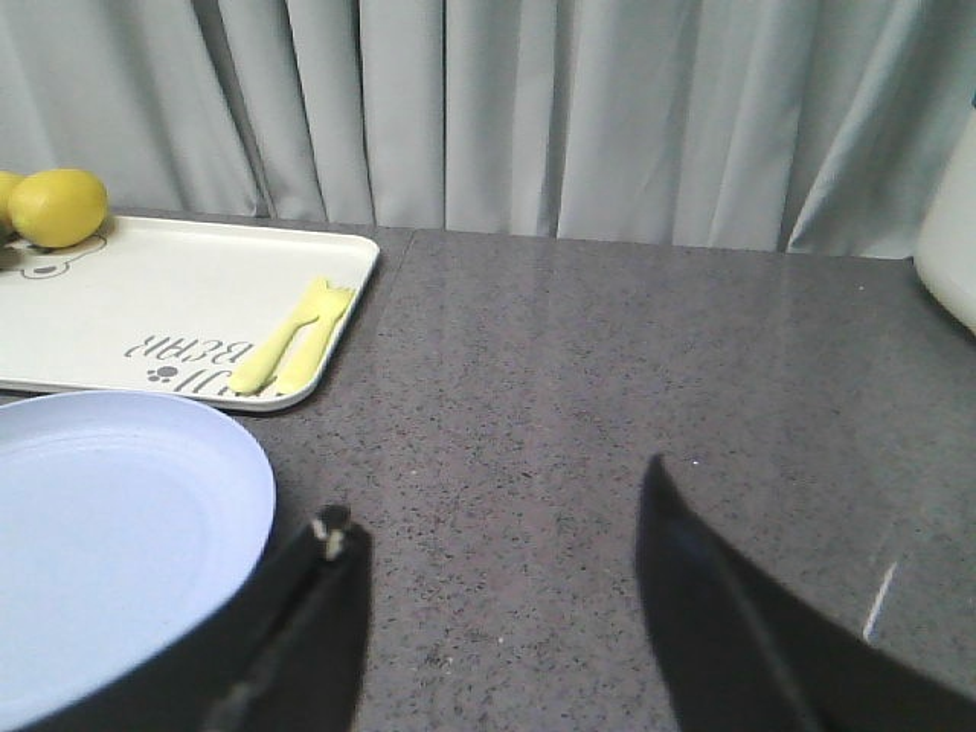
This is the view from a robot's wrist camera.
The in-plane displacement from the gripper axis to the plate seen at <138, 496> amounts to 0.196 m left and 0.152 m down.
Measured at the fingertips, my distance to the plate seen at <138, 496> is 0.362 m.
